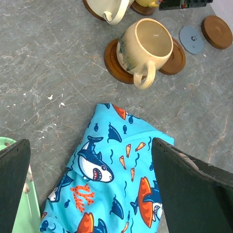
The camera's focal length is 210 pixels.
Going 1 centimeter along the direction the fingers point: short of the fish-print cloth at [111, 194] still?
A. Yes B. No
A.
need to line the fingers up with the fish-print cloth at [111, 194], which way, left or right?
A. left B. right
B.
